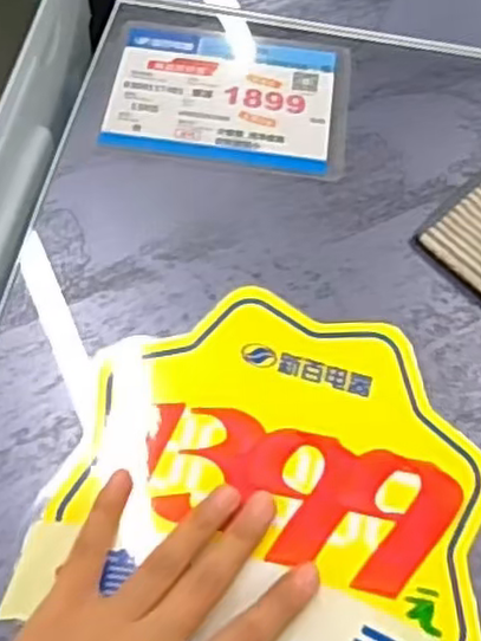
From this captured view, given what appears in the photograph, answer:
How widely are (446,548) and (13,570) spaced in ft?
0.634

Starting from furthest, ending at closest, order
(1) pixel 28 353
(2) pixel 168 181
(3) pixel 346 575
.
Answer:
1. (2) pixel 168 181
2. (1) pixel 28 353
3. (3) pixel 346 575

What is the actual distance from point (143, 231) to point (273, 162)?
0.294 ft

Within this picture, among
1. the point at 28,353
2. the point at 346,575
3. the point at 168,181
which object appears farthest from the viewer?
the point at 168,181

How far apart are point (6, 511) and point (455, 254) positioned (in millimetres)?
263

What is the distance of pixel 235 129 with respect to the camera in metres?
0.469

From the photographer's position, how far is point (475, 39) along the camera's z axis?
0.519 meters

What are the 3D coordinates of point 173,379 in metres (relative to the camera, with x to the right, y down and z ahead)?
(-0.034, 0.028, 0.400)

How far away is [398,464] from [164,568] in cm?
11.9

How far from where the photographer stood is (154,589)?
34.8 cm

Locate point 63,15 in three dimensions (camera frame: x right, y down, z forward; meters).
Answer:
(-0.135, -0.230, 0.563)

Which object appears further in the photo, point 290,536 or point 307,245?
point 307,245

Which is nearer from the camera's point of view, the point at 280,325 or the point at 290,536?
the point at 290,536

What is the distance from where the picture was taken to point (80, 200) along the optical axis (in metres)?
0.444

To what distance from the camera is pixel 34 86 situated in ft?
1.733

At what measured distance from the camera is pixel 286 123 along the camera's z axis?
18.59 inches

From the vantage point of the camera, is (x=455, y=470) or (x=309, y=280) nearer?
(x=455, y=470)

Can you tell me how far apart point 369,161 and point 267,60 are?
10.0 centimetres

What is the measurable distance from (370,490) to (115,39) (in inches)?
12.70

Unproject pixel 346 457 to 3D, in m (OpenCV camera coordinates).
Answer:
(0.051, 0.064, 0.388)

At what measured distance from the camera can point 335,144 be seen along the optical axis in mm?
466

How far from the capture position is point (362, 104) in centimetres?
48.0

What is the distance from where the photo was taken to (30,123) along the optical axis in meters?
0.532
